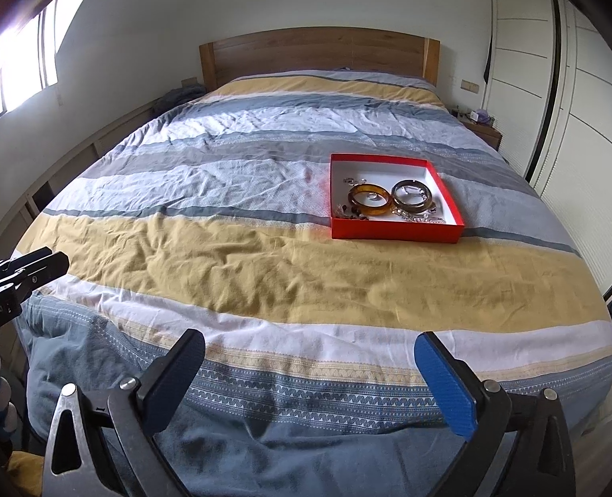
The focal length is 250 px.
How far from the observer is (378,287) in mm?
287

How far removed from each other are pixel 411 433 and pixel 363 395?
6.2 centimetres

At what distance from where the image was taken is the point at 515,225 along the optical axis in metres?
0.35

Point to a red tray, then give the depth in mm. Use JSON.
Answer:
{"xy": [396, 231], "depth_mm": 331}

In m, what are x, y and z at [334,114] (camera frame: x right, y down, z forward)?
(0.108, -0.516, 0.843)

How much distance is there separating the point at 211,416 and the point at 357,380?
145 millimetres

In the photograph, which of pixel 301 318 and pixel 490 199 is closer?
pixel 301 318

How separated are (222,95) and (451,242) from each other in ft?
5.11

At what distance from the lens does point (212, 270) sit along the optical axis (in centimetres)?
31.1

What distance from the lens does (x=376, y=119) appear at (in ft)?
2.63

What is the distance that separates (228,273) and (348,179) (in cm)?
28.6

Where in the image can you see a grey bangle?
(414,193)

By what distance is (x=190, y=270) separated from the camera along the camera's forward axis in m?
0.31

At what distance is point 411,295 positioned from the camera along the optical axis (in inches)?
10.86

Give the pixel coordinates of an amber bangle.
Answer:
(370, 199)

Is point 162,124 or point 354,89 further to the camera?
point 354,89

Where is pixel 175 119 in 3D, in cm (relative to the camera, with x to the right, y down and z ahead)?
(-72.5, -72.9, 109.7)

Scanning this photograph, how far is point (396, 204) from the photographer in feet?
1.30

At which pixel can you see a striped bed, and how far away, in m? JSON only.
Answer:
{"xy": [265, 269], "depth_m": 0.312}

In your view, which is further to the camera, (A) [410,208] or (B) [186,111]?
(B) [186,111]

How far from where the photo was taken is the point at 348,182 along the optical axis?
1.476 ft
